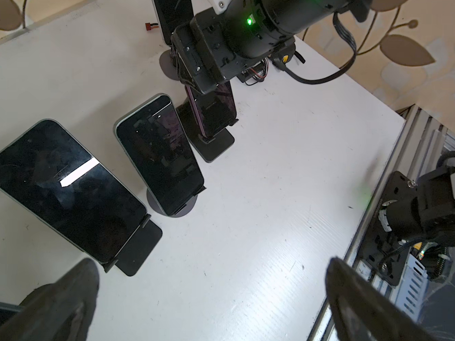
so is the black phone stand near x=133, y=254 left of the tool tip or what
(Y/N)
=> Y
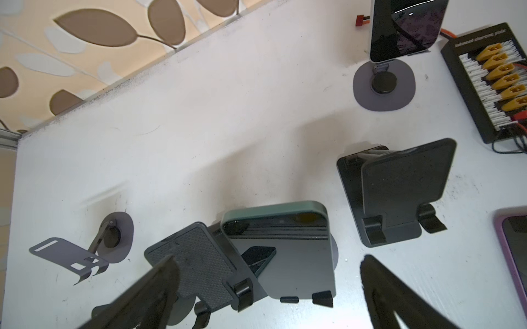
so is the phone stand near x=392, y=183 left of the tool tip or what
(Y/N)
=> N
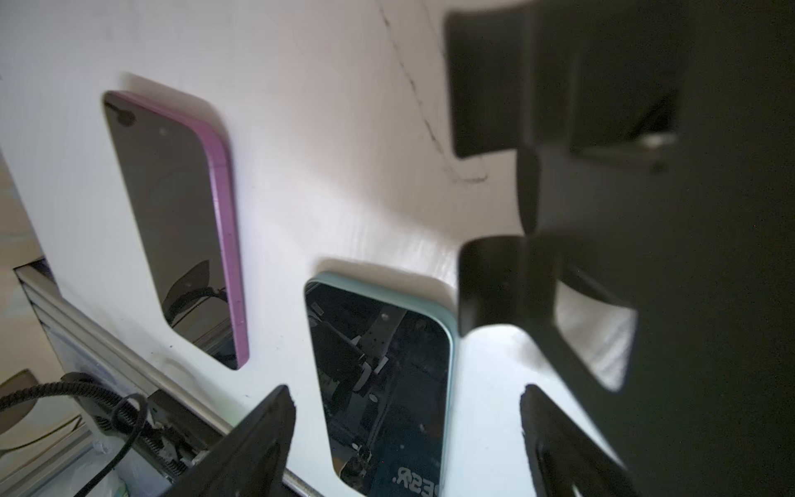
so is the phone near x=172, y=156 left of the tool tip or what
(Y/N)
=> Y
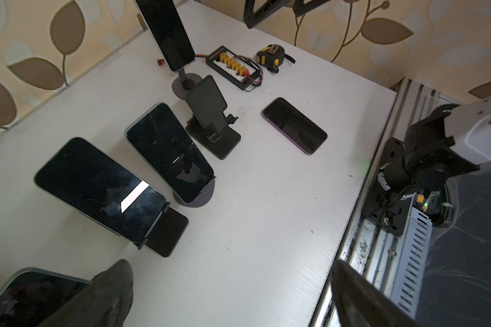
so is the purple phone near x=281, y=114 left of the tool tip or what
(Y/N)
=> N
